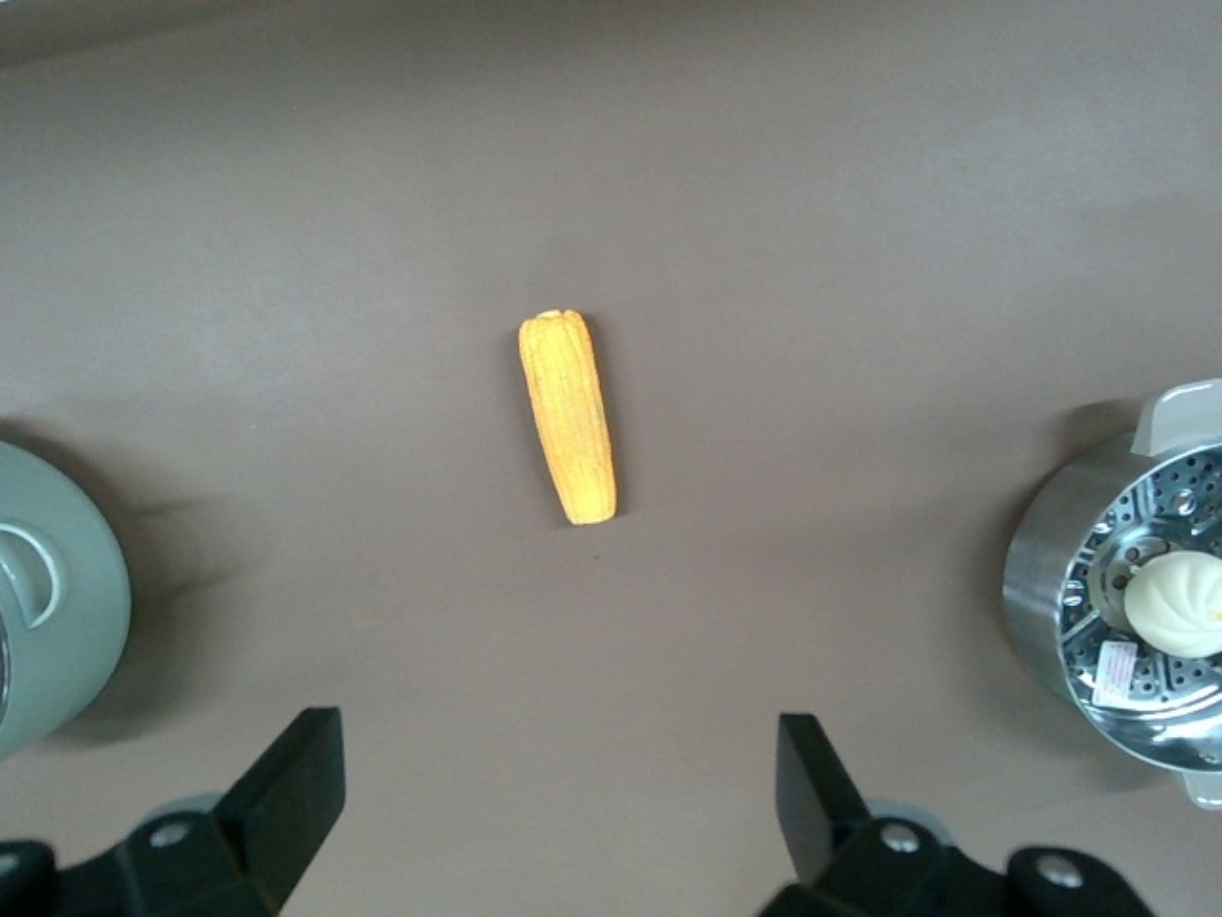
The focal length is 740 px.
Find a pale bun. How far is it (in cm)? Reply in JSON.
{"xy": [1171, 602], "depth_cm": 53.6}
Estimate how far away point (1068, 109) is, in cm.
51.9
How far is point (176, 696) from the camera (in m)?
0.605
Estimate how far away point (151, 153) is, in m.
0.534
